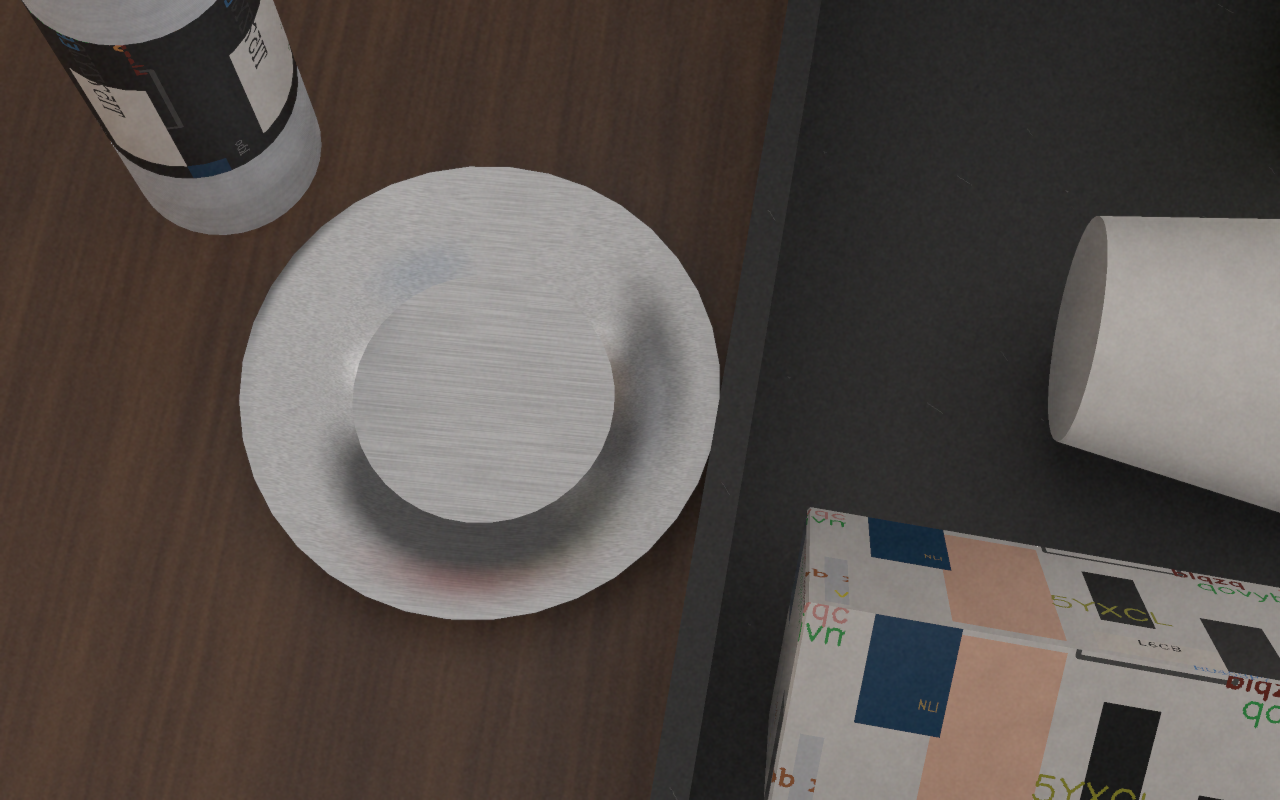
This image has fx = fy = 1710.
* **the plate @ [479, 393] depth from viewpoint:** 516 mm
* **pixel [476, 186] camera range:** 526 mm
* **camera-to-pixel [191, 122] distance:** 469 mm
